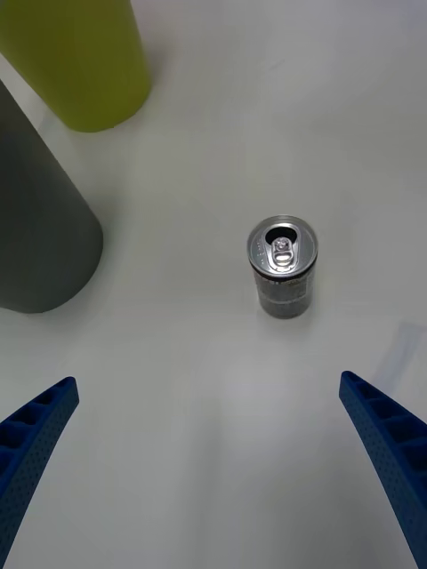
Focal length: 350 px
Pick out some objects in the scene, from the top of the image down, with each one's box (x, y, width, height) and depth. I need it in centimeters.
1. yellow-green cup: [0, 0, 150, 132], 41.0 cm
2. dark gray cup: [0, 82, 103, 231], 32.7 cm
3. silver soda can: [247, 215, 71, 103], 25.8 cm

